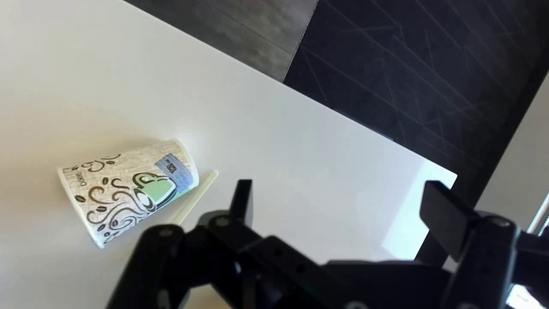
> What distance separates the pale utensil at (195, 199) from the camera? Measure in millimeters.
410 millimeters
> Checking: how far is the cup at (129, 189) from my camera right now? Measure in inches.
11.7 inches
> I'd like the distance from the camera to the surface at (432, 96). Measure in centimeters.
187.9 centimeters
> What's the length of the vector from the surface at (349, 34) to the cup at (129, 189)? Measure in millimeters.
1370 millimeters
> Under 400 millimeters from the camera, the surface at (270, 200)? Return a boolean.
False
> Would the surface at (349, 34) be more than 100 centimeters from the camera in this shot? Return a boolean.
True
